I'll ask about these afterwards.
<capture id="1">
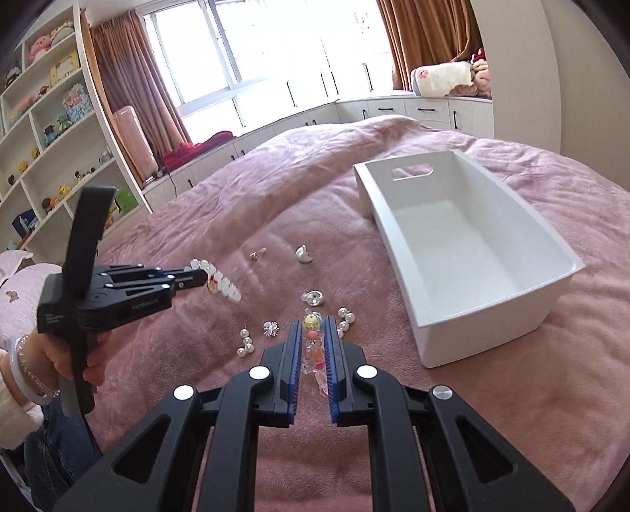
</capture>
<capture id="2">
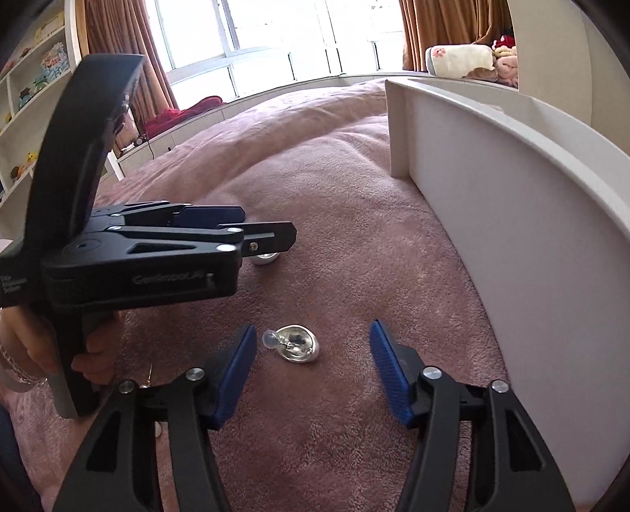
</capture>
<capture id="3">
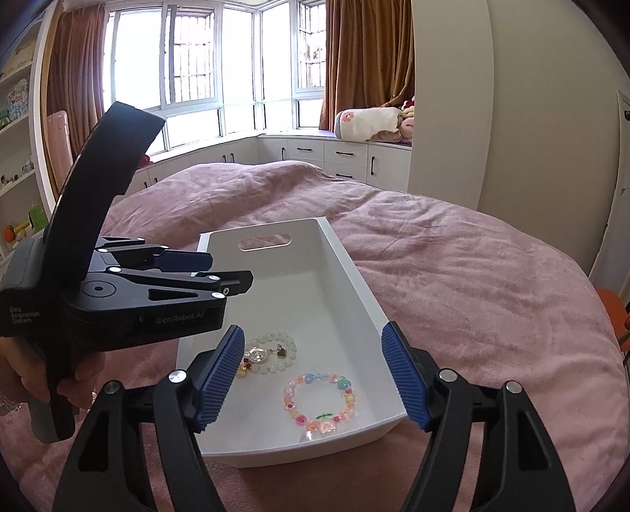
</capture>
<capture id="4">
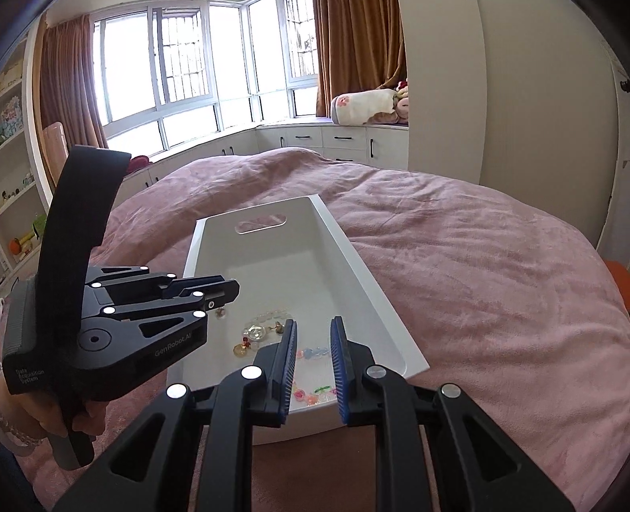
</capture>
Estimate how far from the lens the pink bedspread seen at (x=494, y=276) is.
300 millimetres.
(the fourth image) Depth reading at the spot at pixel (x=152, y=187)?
950 millimetres.
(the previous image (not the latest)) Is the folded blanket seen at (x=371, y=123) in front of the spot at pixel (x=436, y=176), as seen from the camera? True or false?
False.
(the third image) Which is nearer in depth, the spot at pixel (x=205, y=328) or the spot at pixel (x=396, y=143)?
The spot at pixel (x=205, y=328).
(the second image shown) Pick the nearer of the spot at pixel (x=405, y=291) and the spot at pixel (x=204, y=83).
The spot at pixel (x=405, y=291).
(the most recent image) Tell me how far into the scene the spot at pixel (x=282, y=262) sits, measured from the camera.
398 millimetres.
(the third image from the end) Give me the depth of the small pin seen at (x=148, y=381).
113 millimetres.
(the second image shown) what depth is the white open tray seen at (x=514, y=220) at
72 millimetres.
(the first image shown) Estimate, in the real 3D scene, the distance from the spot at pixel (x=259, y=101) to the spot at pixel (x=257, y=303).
2503 millimetres.
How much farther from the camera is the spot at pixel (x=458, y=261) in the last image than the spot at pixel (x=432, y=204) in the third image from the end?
163 millimetres.
